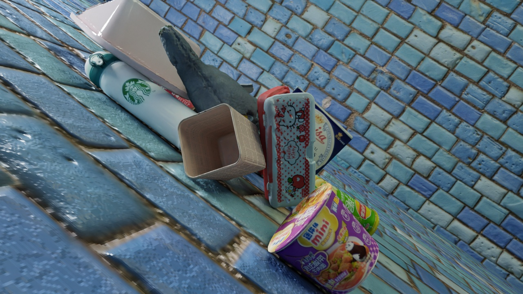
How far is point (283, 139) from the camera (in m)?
0.573
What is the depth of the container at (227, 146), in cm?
56.6
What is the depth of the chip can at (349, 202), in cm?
81.1
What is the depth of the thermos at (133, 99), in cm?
62.5
